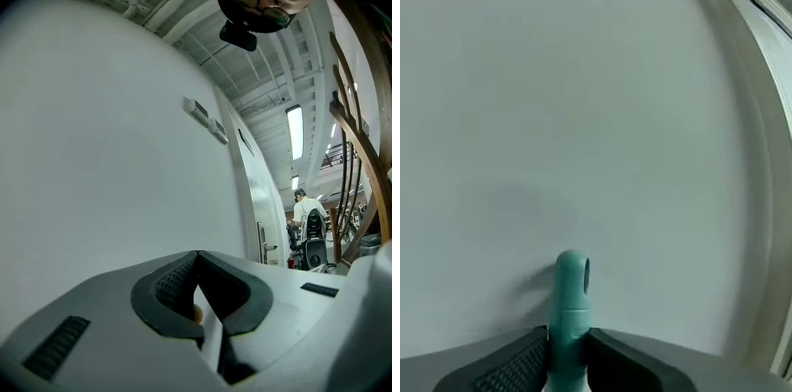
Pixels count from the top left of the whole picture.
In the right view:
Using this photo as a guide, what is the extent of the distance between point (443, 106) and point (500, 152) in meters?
0.060

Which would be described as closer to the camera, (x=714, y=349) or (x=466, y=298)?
(x=466, y=298)

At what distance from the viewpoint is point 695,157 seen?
0.501 feet

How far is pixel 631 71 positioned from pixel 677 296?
0.599 feet

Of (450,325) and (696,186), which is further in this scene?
(696,186)

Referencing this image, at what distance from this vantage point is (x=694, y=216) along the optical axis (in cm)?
14.1

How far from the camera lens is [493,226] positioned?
3.99 inches

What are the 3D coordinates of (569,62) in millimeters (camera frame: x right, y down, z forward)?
(-18, -107, 140)

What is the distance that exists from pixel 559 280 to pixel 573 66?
0.507 ft

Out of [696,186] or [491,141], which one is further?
[696,186]

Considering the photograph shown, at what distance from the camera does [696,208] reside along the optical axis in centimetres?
14.3

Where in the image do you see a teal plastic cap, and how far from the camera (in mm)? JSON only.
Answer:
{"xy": [569, 286], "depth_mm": 89}

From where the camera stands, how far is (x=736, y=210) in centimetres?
15.7

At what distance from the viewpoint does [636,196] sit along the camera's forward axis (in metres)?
0.130

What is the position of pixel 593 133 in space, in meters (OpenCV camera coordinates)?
(-0.001, -0.043, 0.131)

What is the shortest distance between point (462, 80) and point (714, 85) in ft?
0.769

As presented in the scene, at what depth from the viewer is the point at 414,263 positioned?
0.269 ft

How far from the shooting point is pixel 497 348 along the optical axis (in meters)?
0.058

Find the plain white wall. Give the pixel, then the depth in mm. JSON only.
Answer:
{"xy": [450, 136], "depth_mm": 105}
